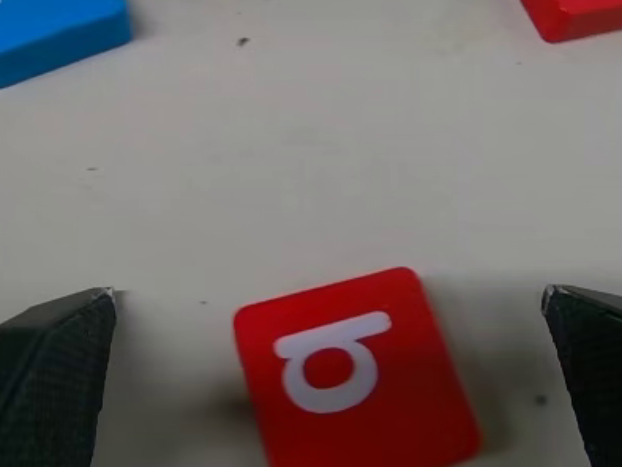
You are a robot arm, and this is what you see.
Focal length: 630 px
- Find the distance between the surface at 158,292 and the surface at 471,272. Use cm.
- About 5.5 cm apart.
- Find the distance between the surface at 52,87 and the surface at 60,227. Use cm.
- About 3.2 cm apart.
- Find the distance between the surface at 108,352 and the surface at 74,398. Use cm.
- About 2.1 cm apart.
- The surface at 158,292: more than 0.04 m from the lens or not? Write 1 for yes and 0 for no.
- 1
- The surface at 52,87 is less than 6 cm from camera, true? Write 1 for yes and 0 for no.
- 0
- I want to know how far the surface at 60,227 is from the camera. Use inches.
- It's 4.3 in away.
